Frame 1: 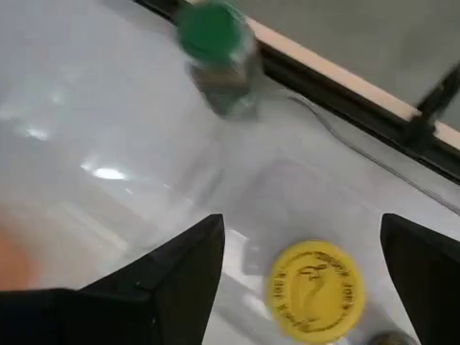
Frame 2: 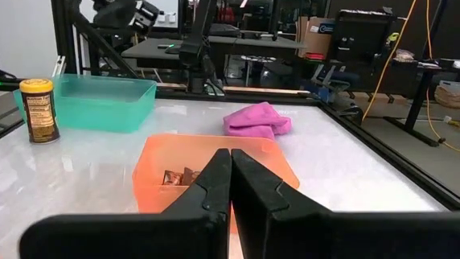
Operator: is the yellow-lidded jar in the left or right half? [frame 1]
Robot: Right.
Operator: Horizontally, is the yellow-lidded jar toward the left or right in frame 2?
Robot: Left.
